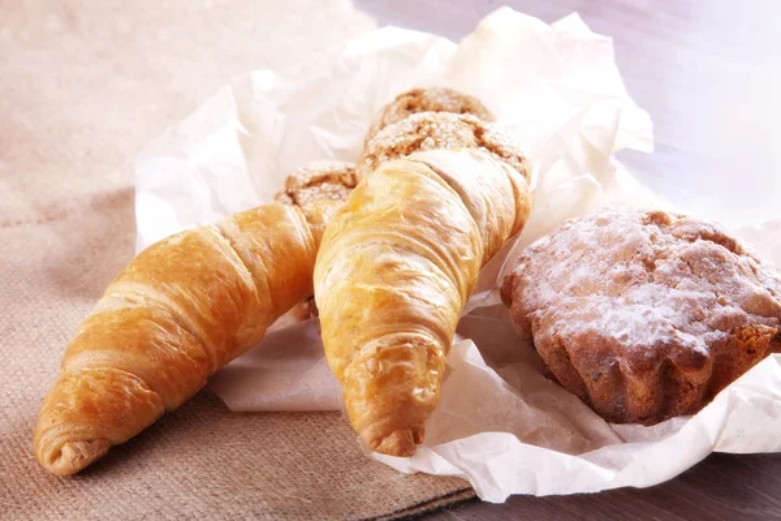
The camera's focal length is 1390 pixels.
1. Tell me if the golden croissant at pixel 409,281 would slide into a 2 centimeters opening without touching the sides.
No.
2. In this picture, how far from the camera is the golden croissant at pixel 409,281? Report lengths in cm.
48.6
